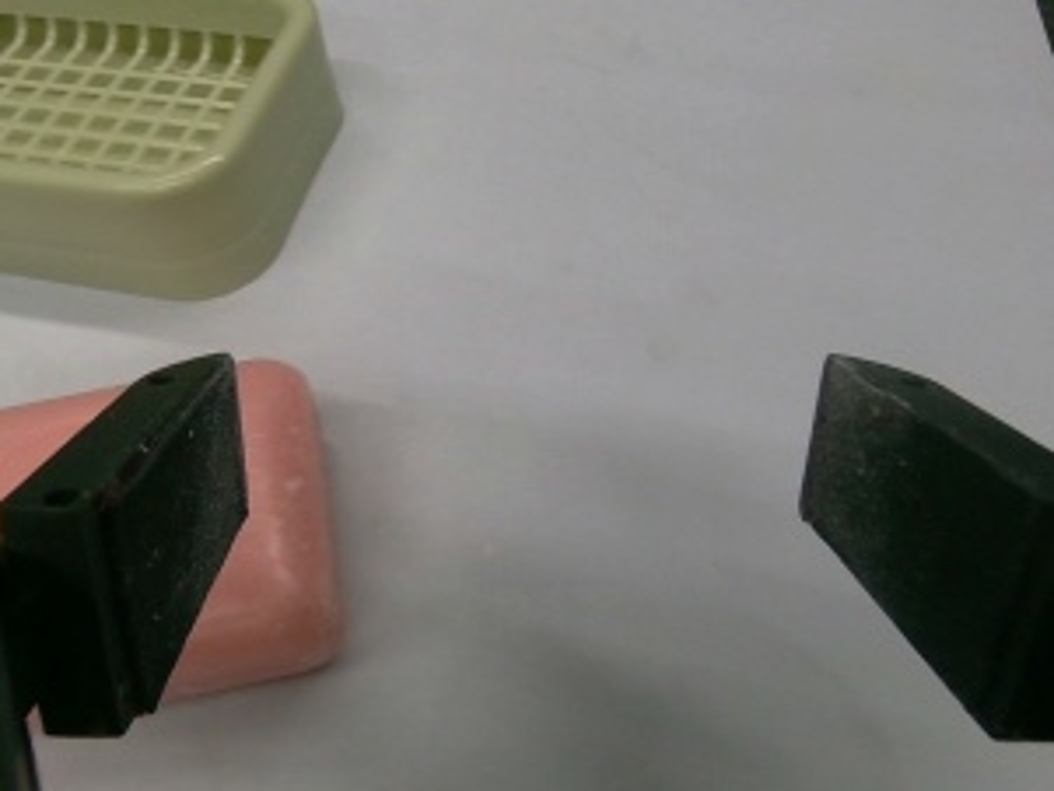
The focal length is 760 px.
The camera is six inches above the tabletop.
